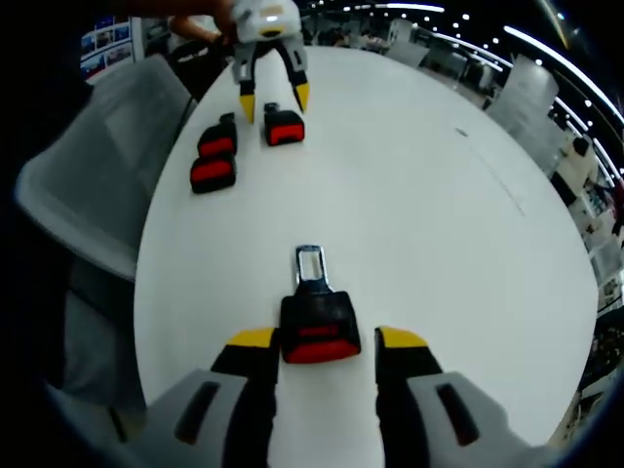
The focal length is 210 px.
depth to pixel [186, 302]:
14.2 centimetres
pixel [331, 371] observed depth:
12.7 centimetres
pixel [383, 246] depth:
18.6 centimetres
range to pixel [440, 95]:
59.1 centimetres
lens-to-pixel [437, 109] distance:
44.7 centimetres
